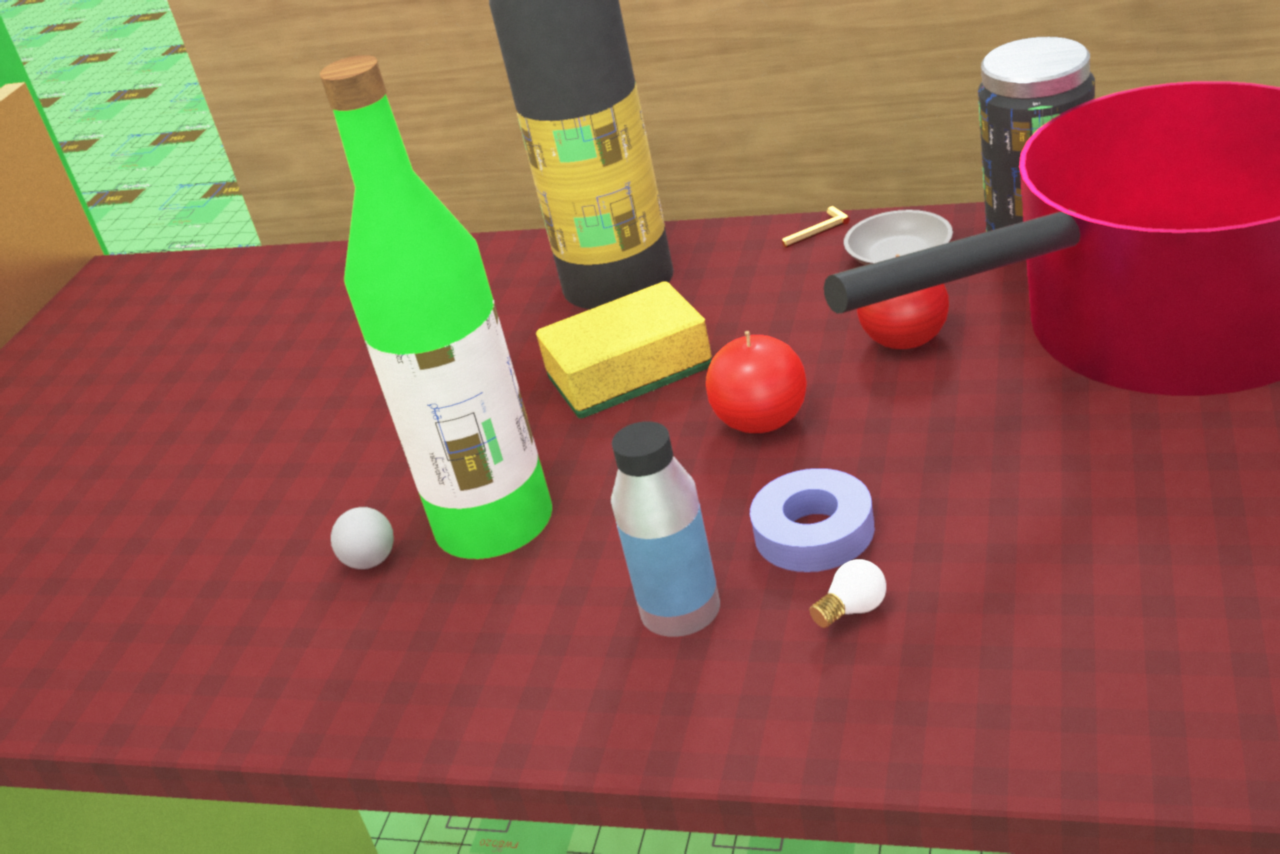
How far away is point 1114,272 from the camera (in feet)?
2.795

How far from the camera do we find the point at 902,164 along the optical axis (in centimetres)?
143.0

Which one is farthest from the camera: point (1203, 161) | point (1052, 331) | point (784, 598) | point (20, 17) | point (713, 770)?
point (20, 17)

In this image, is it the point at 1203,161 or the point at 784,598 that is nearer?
the point at 784,598

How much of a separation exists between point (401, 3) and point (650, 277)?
531mm

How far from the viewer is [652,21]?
1.398 m

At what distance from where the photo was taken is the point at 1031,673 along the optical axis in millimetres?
727

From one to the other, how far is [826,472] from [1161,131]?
1.166ft

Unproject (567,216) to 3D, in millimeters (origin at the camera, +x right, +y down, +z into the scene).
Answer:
(-53, -153, 1056)

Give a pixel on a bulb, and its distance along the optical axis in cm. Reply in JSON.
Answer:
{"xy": [850, 592], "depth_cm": 76.7}

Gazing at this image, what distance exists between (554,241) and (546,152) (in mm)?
79

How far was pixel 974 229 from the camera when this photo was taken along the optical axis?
3.574 ft

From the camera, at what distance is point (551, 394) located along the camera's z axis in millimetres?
1017

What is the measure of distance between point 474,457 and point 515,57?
1.020 feet

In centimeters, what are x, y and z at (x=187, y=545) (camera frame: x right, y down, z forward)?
(-29.6, 7.8, 95.3)

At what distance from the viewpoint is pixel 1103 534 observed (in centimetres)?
79.8

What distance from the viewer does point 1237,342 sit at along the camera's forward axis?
0.853m

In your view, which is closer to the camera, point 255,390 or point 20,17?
point 255,390
